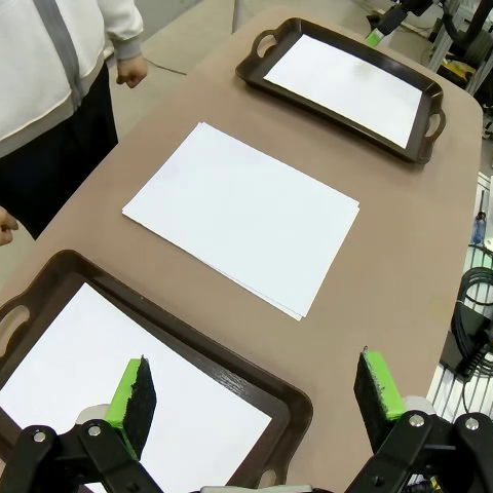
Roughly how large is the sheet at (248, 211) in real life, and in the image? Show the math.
Actual span ~ 29.4 cm
Endpoints: (166, 162), (331, 262)
Apparent span = sqrt((331 - 166)**2 + (262 - 162)**2) = 193 px
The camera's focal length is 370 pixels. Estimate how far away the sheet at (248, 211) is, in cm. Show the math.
Distance = focal length * actual span / apparent span = 370 * 29.4 / 193 = 56.4 cm
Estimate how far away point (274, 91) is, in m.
0.616
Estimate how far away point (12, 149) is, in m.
0.532
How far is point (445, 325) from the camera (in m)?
0.498
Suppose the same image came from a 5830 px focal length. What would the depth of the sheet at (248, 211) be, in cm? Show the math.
Distance = focal length * actual span / apparent span = 5830 * 29.4 / 193 = 888.1 cm
